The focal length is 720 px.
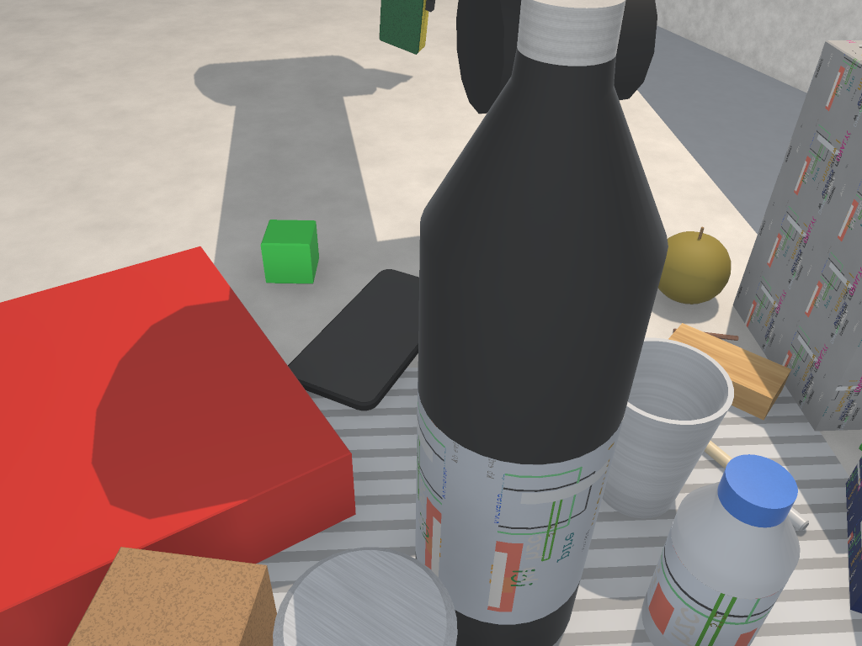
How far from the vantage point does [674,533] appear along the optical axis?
0.34m

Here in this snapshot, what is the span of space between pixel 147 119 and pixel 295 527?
2.197 ft

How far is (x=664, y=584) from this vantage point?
0.36 m

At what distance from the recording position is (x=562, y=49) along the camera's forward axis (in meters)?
0.21

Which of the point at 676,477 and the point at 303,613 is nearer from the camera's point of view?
the point at 303,613

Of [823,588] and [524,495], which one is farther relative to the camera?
[823,588]

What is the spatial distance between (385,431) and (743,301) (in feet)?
1.05

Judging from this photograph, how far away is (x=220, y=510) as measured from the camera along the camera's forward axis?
0.37 m

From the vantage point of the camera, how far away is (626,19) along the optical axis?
1.699 ft

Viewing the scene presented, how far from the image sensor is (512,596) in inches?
12.97

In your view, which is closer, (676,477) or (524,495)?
(524,495)

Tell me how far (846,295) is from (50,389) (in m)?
0.50

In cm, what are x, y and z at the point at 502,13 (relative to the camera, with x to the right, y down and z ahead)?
(4.9, -21.2, 49.6)

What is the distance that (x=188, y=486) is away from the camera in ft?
1.26

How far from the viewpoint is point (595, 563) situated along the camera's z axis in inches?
16.41

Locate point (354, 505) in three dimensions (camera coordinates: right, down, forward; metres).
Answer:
(-0.046, 0.110, 0.434)

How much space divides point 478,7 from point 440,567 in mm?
402
